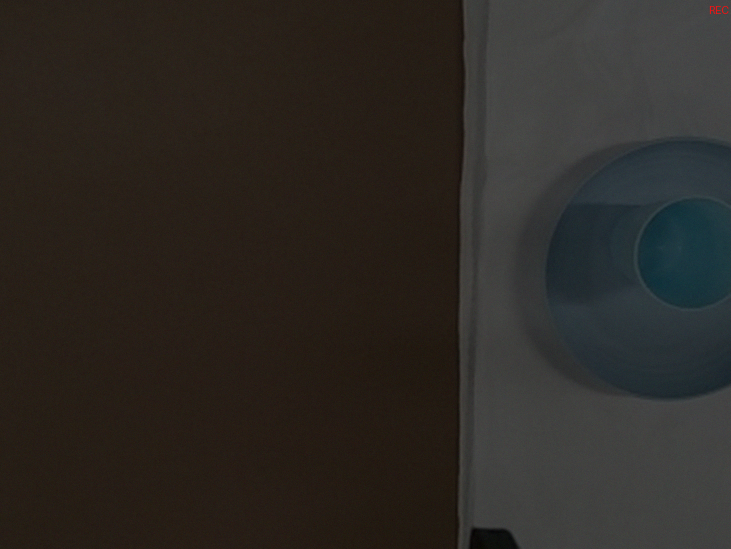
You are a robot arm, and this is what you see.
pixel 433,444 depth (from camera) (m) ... 0.65
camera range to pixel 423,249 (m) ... 0.63
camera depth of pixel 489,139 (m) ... 0.62
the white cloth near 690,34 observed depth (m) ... 0.62
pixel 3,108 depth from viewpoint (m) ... 0.59
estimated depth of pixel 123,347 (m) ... 0.62
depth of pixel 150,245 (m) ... 0.61
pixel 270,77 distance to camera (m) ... 0.60
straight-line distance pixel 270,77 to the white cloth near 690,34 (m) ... 0.31
